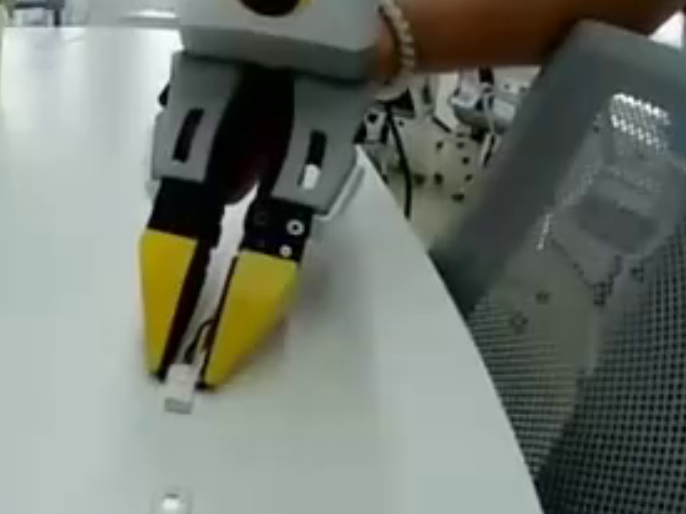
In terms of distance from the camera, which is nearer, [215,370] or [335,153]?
[215,370]

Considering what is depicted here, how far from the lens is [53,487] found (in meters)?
0.12

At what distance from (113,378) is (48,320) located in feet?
0.14

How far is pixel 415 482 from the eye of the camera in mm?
157

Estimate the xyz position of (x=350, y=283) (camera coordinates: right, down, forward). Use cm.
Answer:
(0.4, 1.3, 26.3)

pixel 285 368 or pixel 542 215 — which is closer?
pixel 285 368

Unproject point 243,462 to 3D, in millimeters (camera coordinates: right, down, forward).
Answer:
(-28, 61, 148)

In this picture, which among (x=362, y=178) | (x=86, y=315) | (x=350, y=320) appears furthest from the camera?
(x=362, y=178)

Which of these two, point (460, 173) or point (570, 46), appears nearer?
point (570, 46)

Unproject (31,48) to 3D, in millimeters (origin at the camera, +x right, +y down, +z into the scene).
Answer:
(-612, -454, 899)

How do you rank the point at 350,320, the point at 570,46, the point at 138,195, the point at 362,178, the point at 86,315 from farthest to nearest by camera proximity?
the point at 362,178 > the point at 138,195 > the point at 570,46 > the point at 350,320 > the point at 86,315

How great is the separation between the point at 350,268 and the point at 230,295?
11.4 cm

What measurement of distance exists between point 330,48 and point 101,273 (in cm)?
13.9

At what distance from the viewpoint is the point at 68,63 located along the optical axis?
0.74 metres

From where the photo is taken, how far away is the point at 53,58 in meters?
0.78

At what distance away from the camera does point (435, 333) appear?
24.1cm

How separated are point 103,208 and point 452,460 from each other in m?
0.23

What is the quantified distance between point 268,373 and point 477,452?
0.08 metres

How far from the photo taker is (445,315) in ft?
0.84

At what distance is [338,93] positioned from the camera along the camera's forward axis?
0.678 ft

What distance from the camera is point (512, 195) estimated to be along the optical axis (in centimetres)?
29.0

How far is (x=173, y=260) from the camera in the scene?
172 mm
